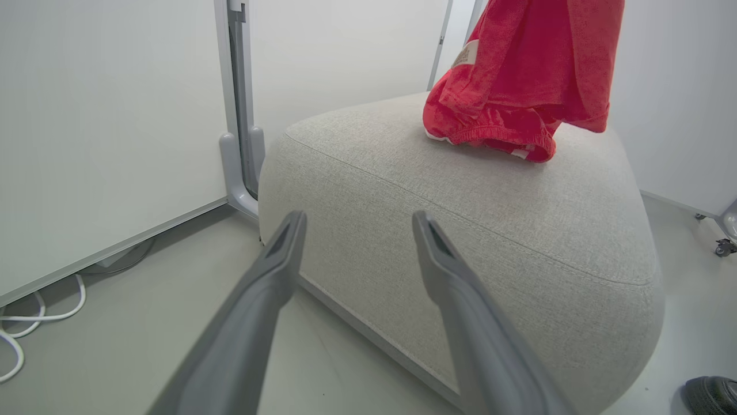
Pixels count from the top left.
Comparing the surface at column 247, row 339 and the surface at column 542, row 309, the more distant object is the surface at column 542, row 309.
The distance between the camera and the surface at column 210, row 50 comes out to fifty-three centimetres.
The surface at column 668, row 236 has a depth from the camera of ninety-three centimetres.
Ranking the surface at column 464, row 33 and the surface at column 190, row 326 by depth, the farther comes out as the surface at column 464, row 33.
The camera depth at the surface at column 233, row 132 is sixty-five centimetres.
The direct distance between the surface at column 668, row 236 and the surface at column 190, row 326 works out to one hundred forty-four centimetres.
